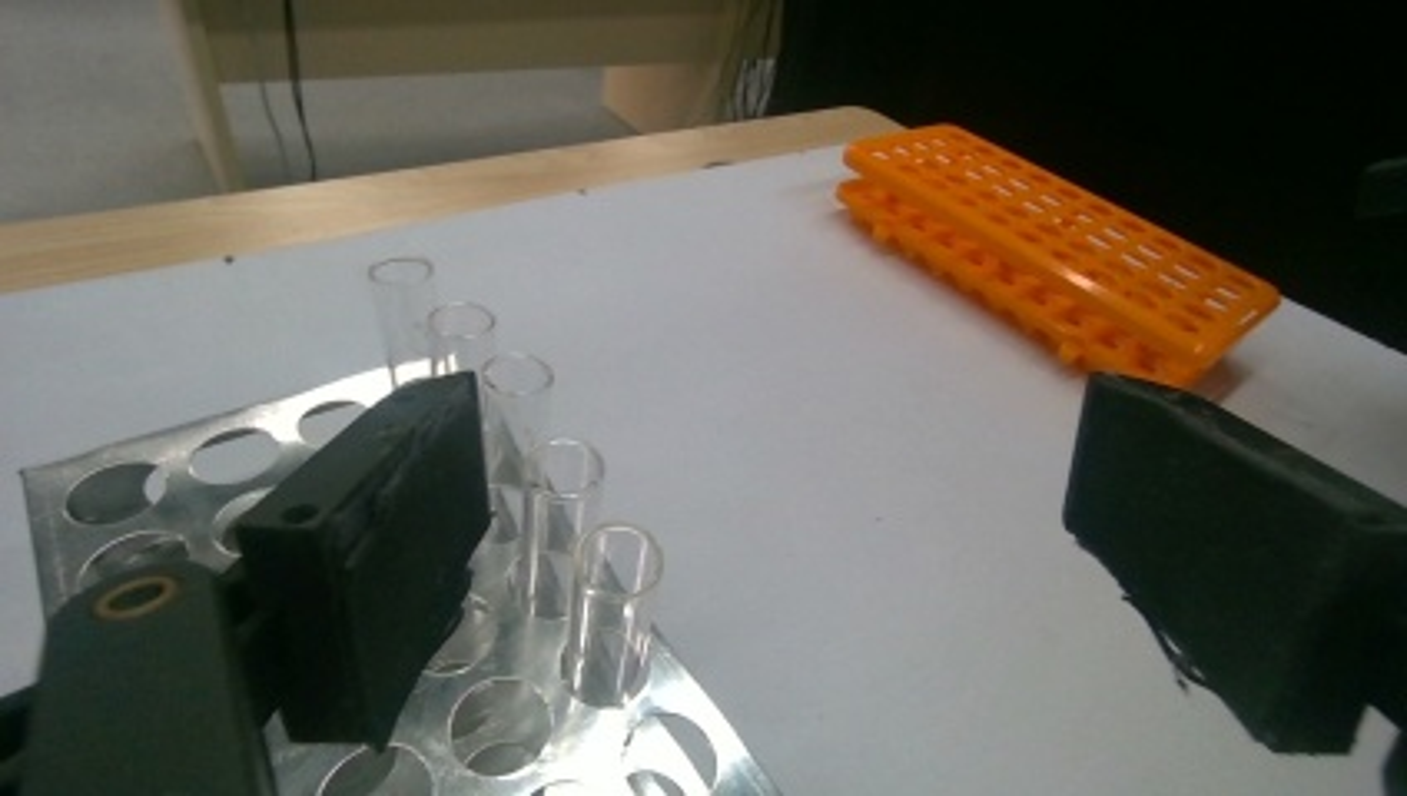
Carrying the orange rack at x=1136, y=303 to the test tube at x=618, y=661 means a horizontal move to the left in the frame.
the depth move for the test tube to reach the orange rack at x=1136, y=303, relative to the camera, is farther
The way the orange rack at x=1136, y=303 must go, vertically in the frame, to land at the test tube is down.
